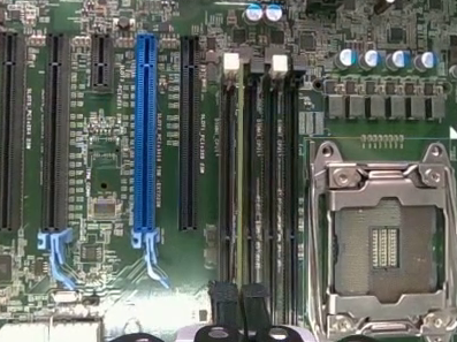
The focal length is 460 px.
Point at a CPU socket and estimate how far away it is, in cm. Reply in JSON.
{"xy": [387, 272], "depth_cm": 22.1}
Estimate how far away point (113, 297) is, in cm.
21.3
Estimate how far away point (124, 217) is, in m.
0.215
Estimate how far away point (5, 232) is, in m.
0.209
